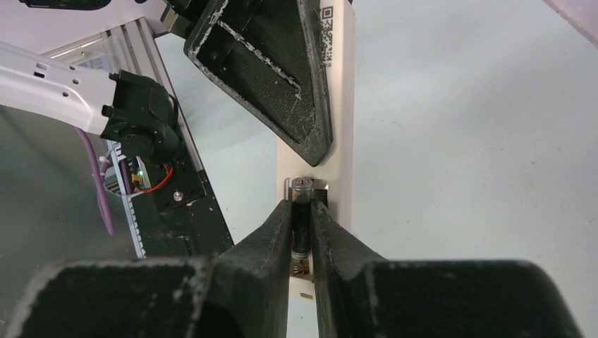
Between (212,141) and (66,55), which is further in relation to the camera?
(66,55)

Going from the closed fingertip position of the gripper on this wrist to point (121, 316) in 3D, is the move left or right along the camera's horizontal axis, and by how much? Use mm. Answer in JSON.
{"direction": "left", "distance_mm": 18}

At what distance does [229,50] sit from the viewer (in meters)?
0.15

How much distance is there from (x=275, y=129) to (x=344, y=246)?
0.07 meters

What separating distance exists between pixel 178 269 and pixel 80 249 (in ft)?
1.70

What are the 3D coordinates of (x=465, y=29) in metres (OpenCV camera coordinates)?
(0.306, -0.261, 0.559)

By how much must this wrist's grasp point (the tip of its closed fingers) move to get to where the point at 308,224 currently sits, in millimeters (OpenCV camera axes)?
(4, 8, -8)

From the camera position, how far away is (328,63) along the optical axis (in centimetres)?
14.0

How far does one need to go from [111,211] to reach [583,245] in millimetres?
679

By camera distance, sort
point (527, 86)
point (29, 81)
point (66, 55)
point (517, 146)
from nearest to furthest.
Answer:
point (29, 81), point (517, 146), point (527, 86), point (66, 55)

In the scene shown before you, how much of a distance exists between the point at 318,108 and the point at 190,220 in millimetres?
370

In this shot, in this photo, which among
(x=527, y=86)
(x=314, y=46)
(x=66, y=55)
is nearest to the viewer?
(x=314, y=46)

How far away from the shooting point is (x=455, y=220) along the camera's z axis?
0.43m

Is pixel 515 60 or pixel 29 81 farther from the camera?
pixel 515 60

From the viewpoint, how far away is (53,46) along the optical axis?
1.902 feet

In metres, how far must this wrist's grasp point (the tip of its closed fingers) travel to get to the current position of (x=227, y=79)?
0.07

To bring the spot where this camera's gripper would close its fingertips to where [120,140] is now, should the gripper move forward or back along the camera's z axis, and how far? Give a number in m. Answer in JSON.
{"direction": "forward", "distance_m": 0.220}

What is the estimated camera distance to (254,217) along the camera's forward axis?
0.45 m

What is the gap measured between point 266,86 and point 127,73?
0.31m

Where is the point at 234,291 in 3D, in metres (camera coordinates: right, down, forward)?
(-0.009, 0.017, 0.043)

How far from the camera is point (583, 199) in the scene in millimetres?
435

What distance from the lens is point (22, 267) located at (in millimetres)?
431

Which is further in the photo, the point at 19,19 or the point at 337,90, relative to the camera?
the point at 19,19

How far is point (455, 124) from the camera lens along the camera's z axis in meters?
0.49

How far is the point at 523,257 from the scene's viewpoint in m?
0.41

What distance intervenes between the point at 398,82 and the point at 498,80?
17.1 centimetres

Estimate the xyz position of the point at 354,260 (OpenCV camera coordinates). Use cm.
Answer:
(1.3, 2.3, 7.6)
